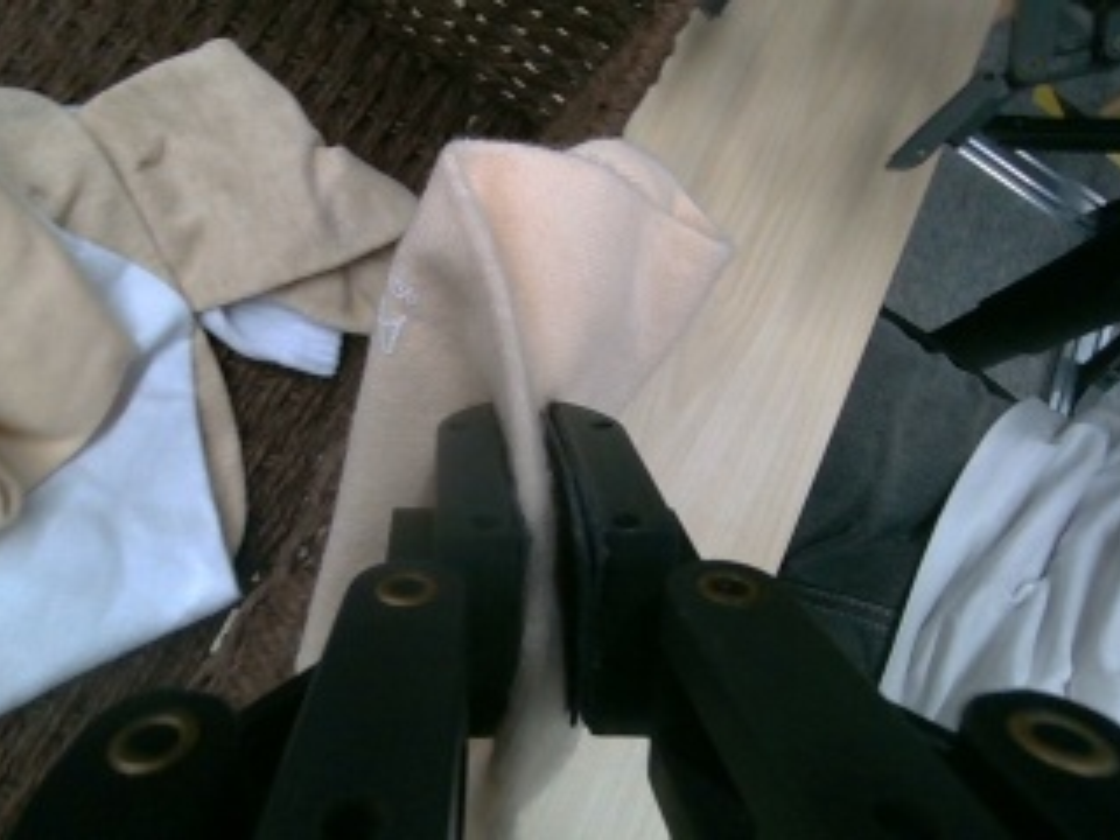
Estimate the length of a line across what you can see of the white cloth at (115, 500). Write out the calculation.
Actual size ≈ 12.0 cm
Edge pixels: (26, 698), (191, 335)
Size in the image = √((191 − 26)² + (698 − 335)²) = 399 px
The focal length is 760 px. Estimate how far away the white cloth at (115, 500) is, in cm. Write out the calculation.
Distance = focal length × actual size ÷ size in the image = 760 × 12.0 ÷ 399 = 22.9 cm
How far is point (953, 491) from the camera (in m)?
0.401
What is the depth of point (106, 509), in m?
0.230
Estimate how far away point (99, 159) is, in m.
0.233
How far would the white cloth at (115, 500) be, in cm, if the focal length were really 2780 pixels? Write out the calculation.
Distance = focal length × actual size ÷ size in the image = 2780 × 12.0 ÷ 399 = 83.6 cm
